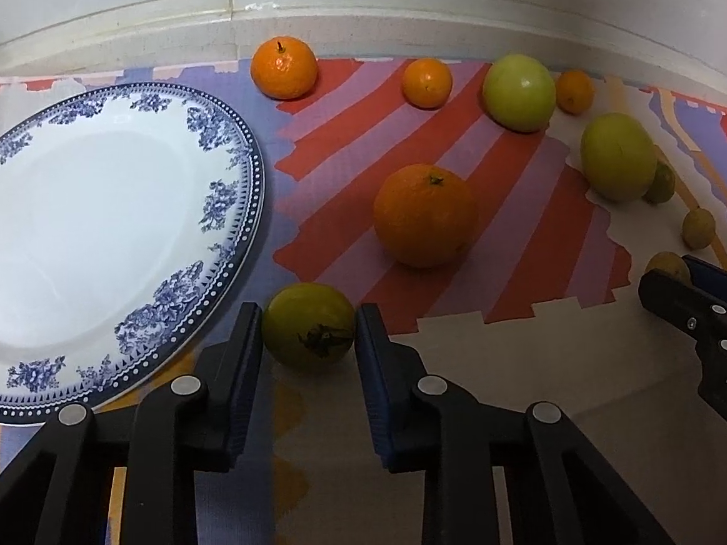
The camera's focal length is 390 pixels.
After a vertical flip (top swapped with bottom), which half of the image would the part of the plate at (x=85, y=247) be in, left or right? Left
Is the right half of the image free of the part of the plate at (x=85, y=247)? Yes
